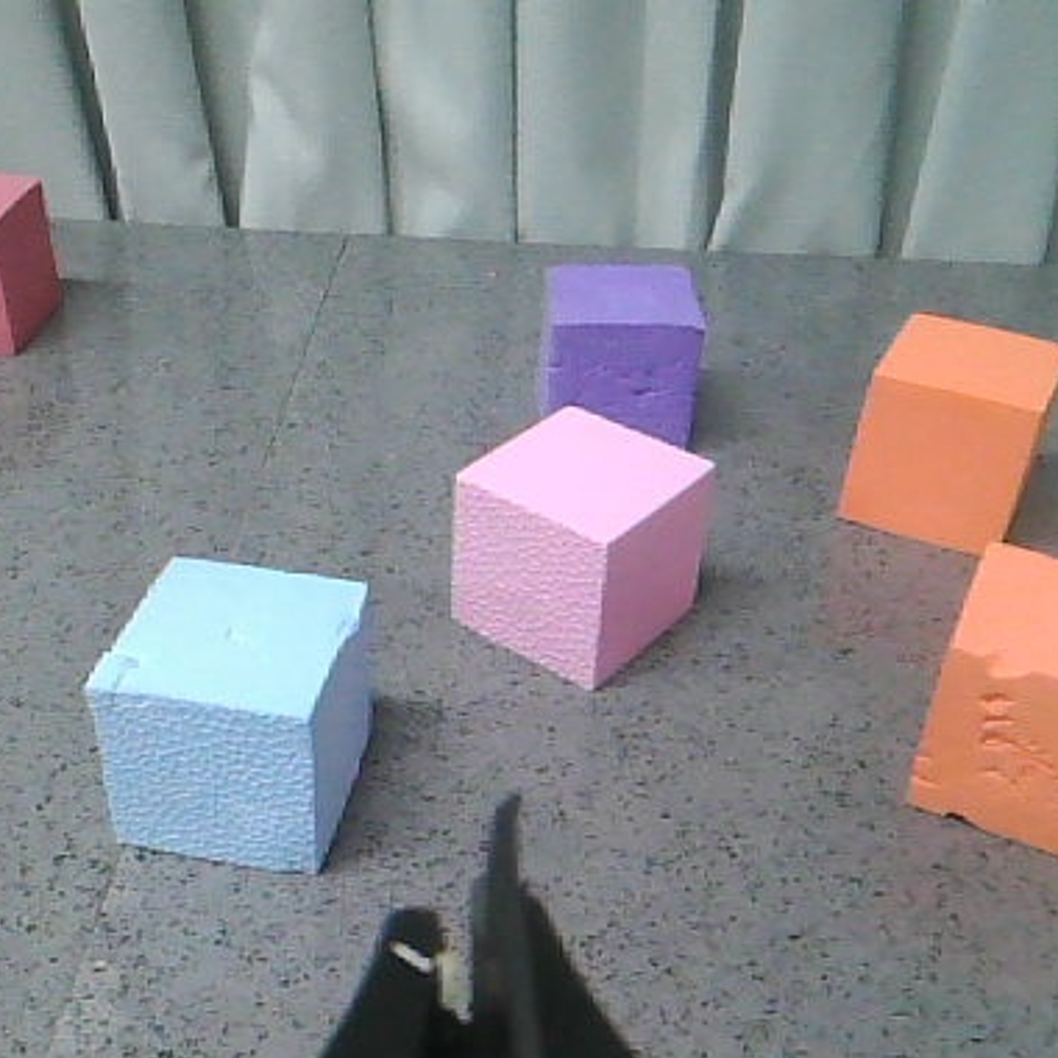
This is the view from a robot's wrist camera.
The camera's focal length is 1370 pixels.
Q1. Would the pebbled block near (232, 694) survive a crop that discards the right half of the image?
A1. Yes.

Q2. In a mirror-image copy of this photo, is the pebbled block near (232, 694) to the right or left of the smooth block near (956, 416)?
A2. Right.

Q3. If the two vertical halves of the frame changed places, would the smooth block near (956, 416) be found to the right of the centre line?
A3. No.

